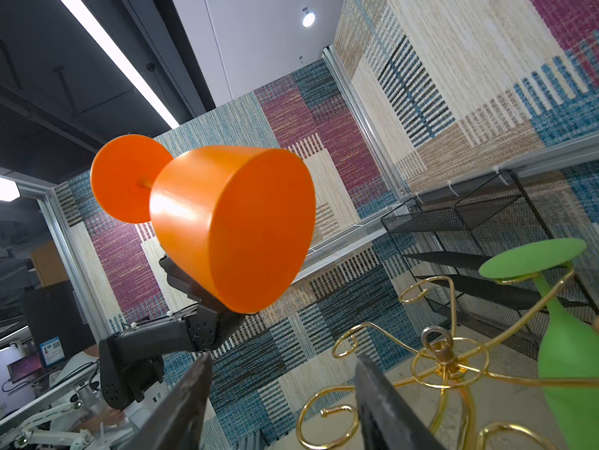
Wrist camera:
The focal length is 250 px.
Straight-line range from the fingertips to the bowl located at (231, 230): 55mm.
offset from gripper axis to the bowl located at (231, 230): Left 21mm, up 34mm.
